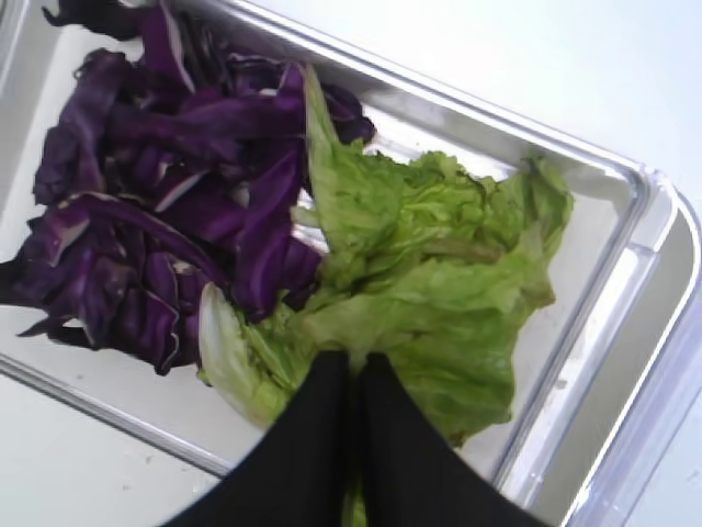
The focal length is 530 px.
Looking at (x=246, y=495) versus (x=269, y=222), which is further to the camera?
(x=269, y=222)

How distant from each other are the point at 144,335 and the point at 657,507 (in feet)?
0.675

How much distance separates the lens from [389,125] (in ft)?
0.641

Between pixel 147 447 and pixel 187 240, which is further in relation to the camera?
pixel 147 447

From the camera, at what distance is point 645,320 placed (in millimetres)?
197

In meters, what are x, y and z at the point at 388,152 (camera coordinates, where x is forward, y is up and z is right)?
(0.196, 0.035, 0.013)

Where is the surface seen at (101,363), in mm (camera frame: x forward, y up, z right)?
(223, -48, -105)

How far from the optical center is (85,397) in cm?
22.6

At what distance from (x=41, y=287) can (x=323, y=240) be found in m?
0.105

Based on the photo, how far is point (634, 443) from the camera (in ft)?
0.665

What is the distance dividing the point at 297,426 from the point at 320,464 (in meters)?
0.011

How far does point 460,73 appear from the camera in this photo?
7.55 inches

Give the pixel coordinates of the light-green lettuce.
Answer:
[439,276]

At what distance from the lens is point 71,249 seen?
0.198 metres

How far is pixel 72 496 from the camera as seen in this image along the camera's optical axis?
0.758ft

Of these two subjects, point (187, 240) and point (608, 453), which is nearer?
point (187, 240)

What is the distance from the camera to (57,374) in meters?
0.226

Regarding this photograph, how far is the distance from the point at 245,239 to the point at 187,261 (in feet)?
0.090
